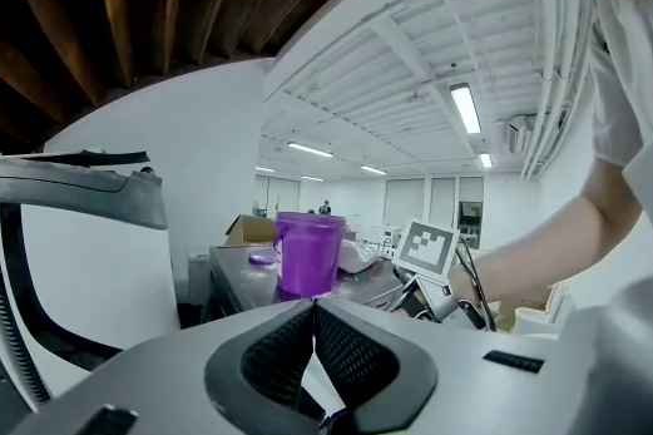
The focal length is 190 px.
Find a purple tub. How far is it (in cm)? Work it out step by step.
Pixel: (308, 252)
Opposite edges: (280, 255), (339, 255)
Apparent span = 339 − 280 = 59 px
Actual span ≈ 12.4 cm
Distance from the camera = focal length × actual span ÷ apparent span = 190 × 12.4 ÷ 59 = 39.9 cm
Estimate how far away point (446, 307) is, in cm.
16.8
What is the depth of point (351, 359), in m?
0.071
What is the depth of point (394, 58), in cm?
157.1
